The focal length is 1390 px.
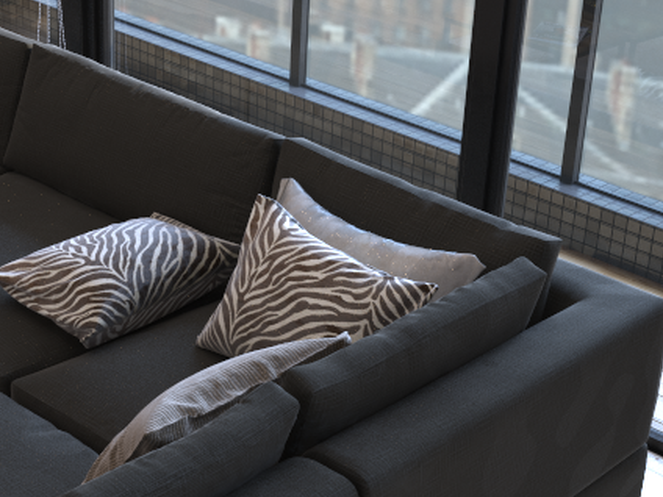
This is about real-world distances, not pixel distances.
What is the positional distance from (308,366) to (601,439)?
0.80 meters

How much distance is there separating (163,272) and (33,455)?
0.62 m

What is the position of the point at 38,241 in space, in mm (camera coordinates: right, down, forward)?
(-716, -17, 3480)

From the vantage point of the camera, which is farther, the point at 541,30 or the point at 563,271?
the point at 541,30

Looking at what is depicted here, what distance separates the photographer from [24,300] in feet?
10.2

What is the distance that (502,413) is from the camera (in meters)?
2.50

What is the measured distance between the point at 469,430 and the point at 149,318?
99 centimetres

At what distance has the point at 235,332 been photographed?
2892 millimetres

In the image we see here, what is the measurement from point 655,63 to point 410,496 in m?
1.32

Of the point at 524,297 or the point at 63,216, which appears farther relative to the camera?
the point at 63,216

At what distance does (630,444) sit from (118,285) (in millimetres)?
1168

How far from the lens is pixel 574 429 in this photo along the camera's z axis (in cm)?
274

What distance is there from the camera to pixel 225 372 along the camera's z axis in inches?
95.5

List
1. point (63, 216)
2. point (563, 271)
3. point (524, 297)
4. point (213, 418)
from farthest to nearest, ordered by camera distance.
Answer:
point (63, 216)
point (563, 271)
point (524, 297)
point (213, 418)

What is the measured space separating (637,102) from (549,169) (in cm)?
32

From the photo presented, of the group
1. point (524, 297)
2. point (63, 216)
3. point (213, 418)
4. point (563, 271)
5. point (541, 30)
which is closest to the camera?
point (213, 418)

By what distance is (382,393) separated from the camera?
2.43 metres

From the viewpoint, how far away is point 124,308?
305 cm

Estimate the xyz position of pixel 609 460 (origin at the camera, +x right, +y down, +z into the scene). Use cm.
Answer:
(59, 45, 291)

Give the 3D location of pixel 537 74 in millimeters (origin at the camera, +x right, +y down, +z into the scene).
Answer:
(508, -431, 3396)

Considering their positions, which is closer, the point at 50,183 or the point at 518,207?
the point at 518,207

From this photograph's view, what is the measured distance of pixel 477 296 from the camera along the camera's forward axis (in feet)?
8.59

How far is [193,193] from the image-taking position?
345cm
